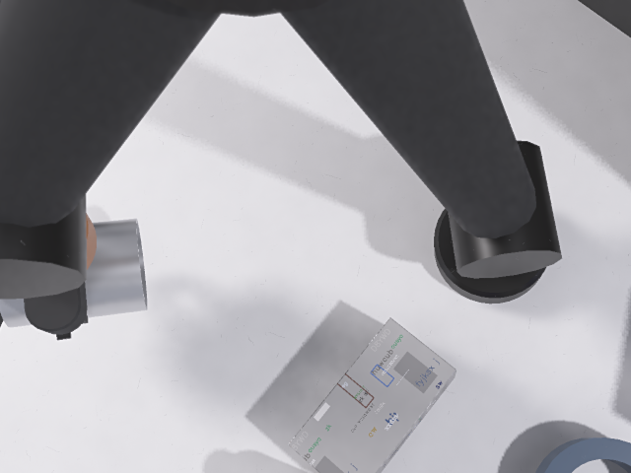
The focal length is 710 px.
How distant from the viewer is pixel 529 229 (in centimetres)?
49.2

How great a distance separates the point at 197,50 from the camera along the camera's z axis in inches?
29.67

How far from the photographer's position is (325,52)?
0.252 metres

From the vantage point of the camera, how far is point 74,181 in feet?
0.978

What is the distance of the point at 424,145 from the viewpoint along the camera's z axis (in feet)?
1.072

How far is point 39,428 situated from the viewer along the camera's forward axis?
2.200 feet

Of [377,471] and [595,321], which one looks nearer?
[377,471]

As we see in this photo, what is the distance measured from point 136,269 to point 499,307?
314mm

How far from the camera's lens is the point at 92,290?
55.6 centimetres

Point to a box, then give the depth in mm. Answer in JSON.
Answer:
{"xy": [375, 405], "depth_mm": 547}

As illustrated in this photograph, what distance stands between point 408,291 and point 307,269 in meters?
0.098

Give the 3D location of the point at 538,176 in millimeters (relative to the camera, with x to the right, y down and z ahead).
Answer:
(164, -44, 512)

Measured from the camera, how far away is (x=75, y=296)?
0.471 metres

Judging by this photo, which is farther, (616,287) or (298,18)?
(616,287)

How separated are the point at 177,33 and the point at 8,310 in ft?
1.310

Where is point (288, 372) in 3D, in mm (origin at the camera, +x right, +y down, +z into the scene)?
(-24, 124, 645)

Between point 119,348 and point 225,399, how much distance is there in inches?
4.52
